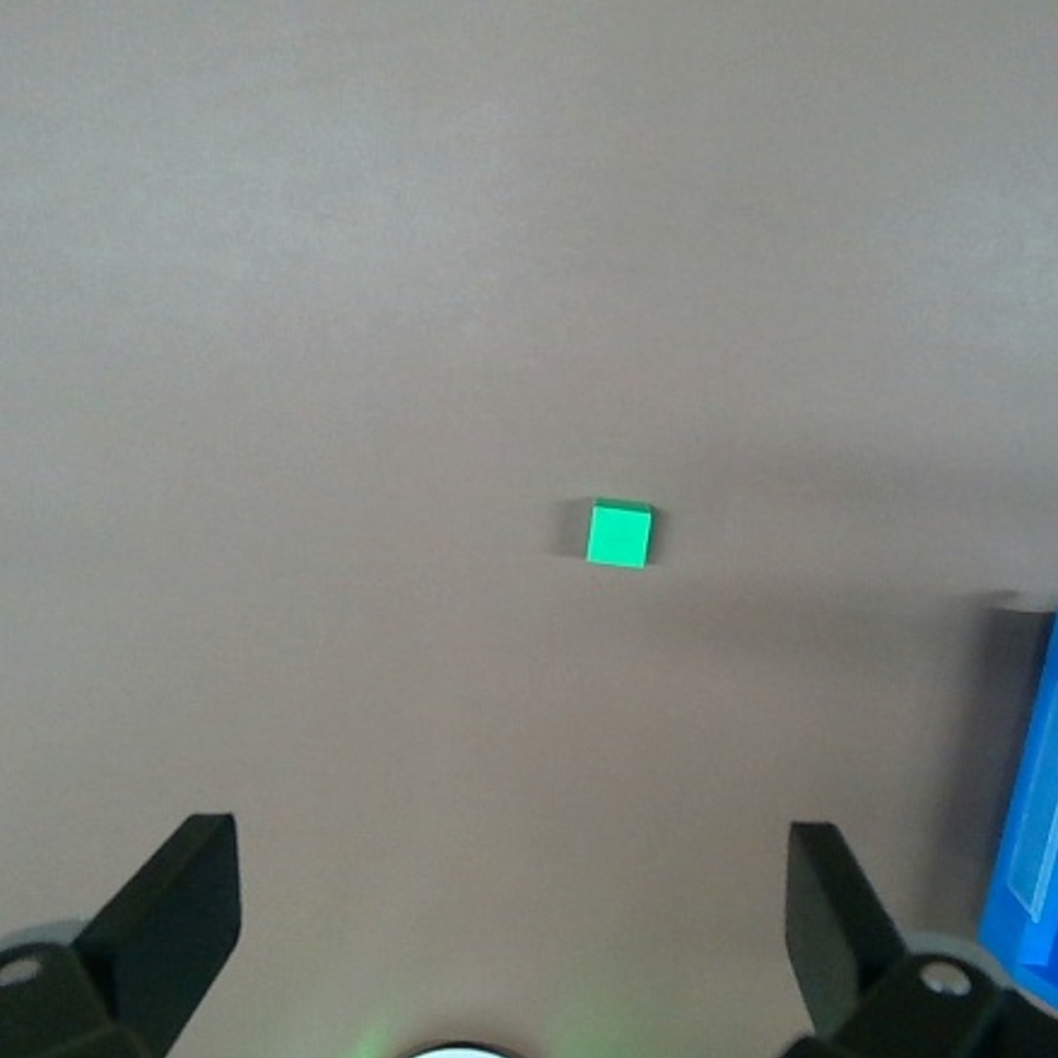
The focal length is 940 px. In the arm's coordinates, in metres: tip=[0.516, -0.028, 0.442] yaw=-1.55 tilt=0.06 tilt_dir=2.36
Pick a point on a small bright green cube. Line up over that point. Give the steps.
Small bright green cube: pixel (622, 524)
Going straight down, the gripper lands at: (587, 541)
Gap right in the picture ≈ 0.022 m
Gap up in the picture ≈ 0.010 m
Picture right, in the arm's axes = (cos(yaw), sin(yaw)) = (cos(-1.55), sin(-1.55)) = (0.021, -1.000)
Picture up, in the arm's axes = (-sin(yaw), cos(yaw)) = (1.000, 0.021)
Move = gap right * picture right + gap up * picture up = 0.022 * (0.021, -1.000) + 0.010 * (1.000, 0.021) = (0.010, -0.022) m
Target = tip + move = (0.516, -0.028) + (0.010, -0.022) = (0.526, -0.050) m
Length of the move = sqrt(0.010^2 + (-0.022)^2) = 0.024 m
Lined up before the move (within 0.02 m)? 0.024 >= 0.02, so no
